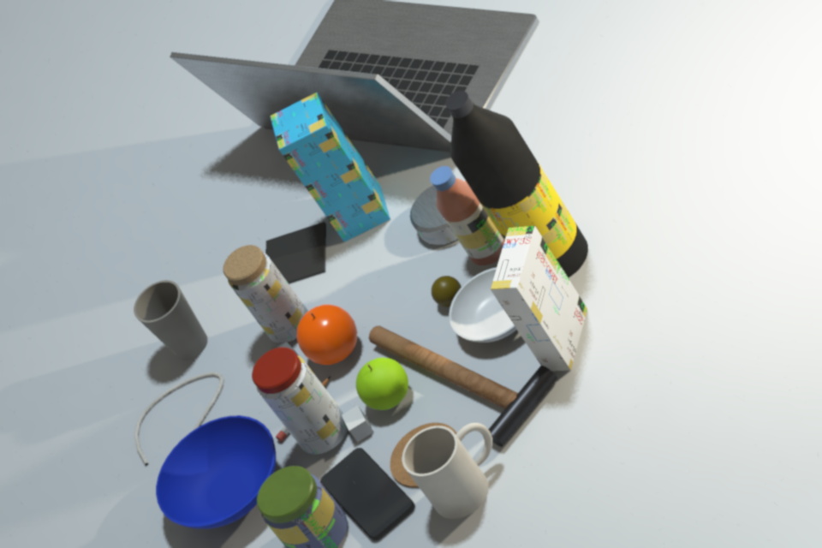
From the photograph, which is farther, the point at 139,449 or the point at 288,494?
the point at 139,449

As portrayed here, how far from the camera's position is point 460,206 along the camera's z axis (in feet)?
13.044

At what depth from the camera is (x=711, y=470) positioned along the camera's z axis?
3681mm

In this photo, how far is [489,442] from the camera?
3806 millimetres

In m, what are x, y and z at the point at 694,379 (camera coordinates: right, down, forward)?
(0.340, 0.127, 3.779)

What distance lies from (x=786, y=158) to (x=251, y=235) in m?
0.772

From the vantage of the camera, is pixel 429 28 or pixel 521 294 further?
pixel 429 28

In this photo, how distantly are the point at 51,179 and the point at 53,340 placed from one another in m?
0.318

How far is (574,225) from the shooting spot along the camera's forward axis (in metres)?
3.960

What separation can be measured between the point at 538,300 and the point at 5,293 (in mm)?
954

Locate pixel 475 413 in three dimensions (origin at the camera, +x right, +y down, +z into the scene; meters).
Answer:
(0.080, 0.173, 3.898)

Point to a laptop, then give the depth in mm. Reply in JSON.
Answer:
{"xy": [389, 49], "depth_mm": 4382}

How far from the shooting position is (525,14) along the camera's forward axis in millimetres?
4305

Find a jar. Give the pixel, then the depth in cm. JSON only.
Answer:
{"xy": [300, 509], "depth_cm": 379.4}

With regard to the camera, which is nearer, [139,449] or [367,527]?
[367,527]

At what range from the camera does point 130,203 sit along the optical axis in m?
4.434

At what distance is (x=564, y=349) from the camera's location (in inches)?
152.07

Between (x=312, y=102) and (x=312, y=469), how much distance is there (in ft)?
1.597

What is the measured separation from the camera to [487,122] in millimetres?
3811
